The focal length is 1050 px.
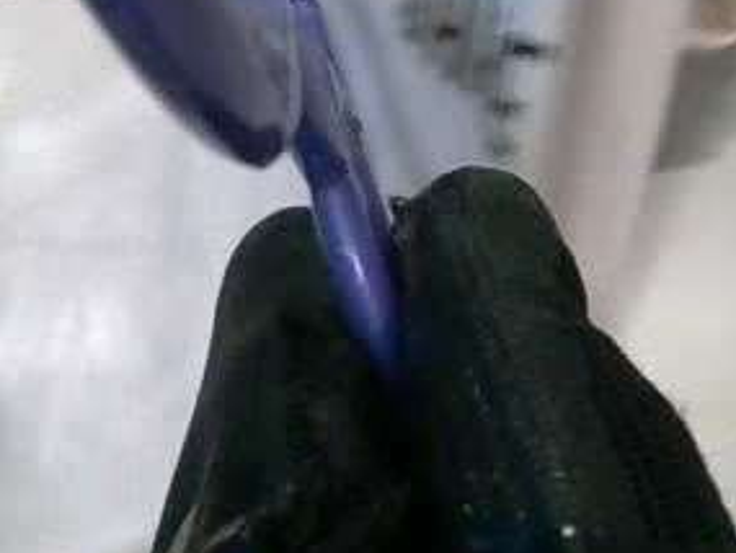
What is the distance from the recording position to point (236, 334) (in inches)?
2.92

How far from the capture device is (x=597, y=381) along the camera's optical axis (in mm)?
67

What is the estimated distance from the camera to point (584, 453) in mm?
63

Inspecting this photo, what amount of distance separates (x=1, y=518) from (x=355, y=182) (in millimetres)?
191

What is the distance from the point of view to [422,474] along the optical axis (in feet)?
0.219

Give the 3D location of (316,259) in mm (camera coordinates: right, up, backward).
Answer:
(-4, 1, -81)

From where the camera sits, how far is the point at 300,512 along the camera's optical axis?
0.061 metres

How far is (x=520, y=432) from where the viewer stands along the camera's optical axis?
63mm

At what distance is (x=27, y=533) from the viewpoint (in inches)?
9.48

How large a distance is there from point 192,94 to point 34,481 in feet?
0.688

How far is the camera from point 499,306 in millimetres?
71

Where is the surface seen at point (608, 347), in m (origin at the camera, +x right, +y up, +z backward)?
(0.016, -0.005, -0.071)

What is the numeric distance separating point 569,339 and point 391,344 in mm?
13

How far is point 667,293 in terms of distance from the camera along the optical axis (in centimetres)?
28.3

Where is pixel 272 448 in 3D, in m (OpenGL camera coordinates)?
(-0.006, -0.010, -0.064)
